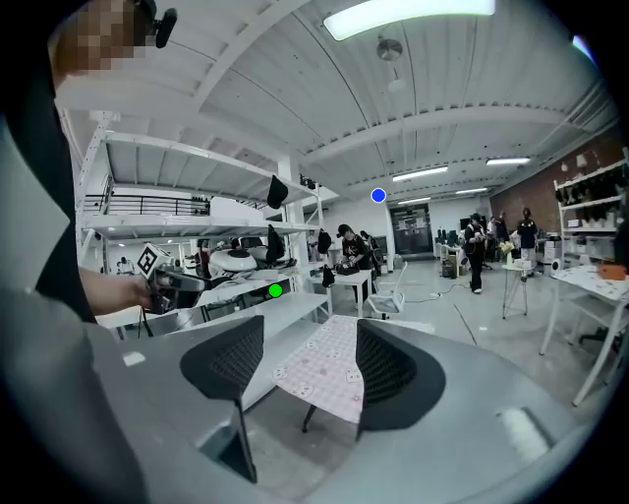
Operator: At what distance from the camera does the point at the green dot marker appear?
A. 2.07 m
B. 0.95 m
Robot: A. 2.07 m
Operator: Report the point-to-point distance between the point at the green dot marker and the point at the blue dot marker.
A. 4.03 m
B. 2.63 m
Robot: A. 4.03 m
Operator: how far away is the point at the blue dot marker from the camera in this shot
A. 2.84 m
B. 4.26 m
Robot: B. 4.26 m
